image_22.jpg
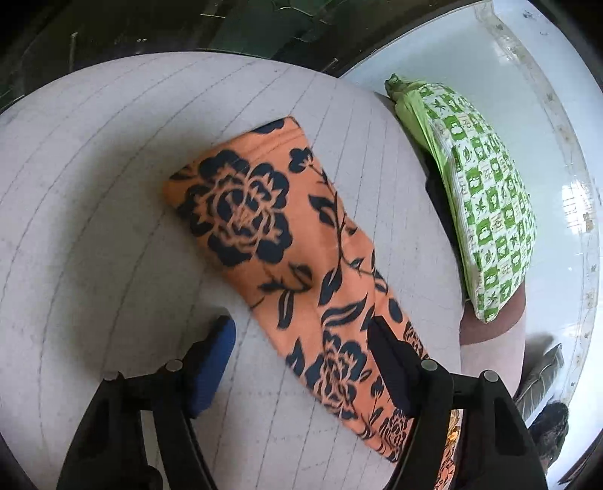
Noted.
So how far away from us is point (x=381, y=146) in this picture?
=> I'd say 263 millimetres.
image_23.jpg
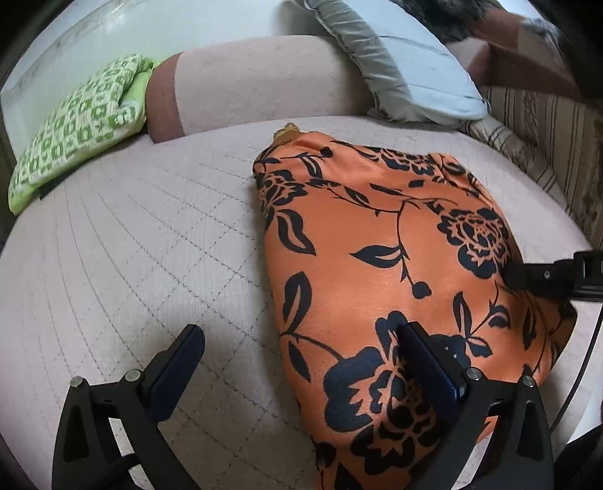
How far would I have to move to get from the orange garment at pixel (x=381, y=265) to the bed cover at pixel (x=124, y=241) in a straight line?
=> ~245 millimetres
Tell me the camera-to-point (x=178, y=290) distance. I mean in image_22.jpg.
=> The camera is 95 millimetres from point (x=178, y=290).
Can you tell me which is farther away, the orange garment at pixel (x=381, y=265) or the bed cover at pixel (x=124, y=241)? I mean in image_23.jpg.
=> The bed cover.
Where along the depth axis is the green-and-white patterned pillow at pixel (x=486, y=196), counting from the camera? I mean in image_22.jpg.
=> It's roughly 300 millimetres from the lens.
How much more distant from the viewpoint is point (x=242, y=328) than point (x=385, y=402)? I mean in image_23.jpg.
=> Close to 63 millimetres.
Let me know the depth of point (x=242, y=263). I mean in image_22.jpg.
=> Looks like 117 millimetres.
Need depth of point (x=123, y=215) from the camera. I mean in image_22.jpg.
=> That's 83 millimetres.
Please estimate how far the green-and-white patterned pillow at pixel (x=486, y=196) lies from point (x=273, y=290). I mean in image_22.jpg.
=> I'd say 406 millimetres.
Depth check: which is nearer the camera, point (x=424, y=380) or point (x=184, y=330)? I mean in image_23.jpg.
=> The closer one is point (x=424, y=380).
